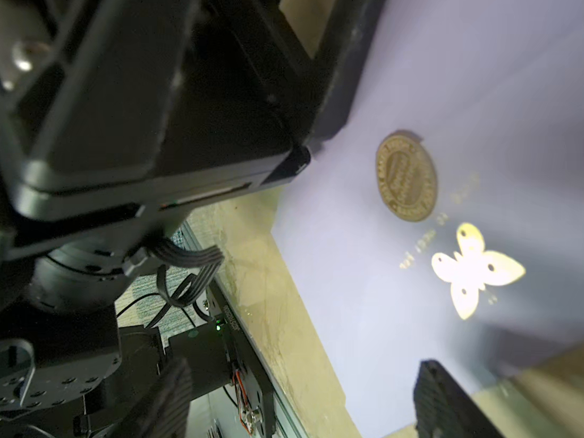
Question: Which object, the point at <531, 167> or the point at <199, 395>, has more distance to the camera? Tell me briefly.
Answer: Farther: the point at <199, 395>

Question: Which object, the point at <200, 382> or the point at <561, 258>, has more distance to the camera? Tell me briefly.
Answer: Farther: the point at <200, 382>

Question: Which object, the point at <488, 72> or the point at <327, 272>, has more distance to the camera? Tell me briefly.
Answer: Farther: the point at <327, 272>

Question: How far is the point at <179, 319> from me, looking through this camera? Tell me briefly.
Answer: Somewhere near 45.6 cm.

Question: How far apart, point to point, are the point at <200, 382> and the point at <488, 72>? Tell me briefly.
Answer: It's about 37.6 cm.

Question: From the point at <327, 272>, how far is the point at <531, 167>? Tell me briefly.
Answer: approx 10.8 cm

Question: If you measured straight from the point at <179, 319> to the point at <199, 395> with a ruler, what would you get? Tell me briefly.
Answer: My estimate is 10.1 cm.

